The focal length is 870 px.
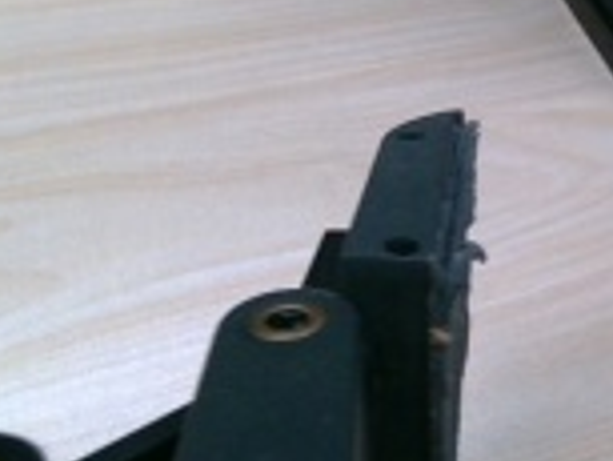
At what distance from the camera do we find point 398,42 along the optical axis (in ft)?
0.907

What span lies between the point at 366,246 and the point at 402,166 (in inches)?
0.68

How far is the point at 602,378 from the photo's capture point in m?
0.199

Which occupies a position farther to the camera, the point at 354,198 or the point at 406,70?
the point at 406,70

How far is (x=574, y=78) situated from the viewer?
0.260 meters

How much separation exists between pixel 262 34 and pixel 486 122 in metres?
0.080

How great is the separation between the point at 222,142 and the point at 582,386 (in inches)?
4.75

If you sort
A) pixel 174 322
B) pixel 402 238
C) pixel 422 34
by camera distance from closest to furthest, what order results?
1. pixel 402 238
2. pixel 174 322
3. pixel 422 34

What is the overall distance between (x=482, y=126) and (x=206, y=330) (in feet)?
0.318

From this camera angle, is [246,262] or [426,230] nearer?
[426,230]

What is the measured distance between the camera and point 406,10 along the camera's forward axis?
28.7 cm

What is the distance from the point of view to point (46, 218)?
0.799 ft

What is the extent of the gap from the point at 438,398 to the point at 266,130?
183mm

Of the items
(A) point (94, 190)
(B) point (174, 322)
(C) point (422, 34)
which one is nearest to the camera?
(B) point (174, 322)

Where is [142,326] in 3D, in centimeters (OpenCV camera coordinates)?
(-3.7, 2.2, 22.1)

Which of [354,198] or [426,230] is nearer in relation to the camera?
[426,230]

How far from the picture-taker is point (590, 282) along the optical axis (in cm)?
21.5

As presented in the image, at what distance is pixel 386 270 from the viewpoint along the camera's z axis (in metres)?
0.077

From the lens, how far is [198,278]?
8.97 inches

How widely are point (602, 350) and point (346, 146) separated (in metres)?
0.093

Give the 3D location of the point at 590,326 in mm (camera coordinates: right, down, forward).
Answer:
(69, 24, 207)

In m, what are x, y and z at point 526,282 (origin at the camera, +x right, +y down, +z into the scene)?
(0.056, 0.014, 0.217)

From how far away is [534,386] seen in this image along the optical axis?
0.199 meters
